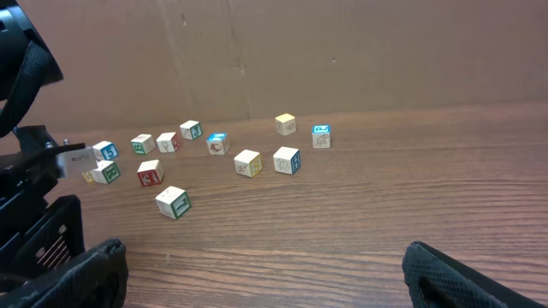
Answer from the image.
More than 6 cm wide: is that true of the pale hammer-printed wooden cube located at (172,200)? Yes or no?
No
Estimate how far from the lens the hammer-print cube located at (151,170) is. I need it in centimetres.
44.5
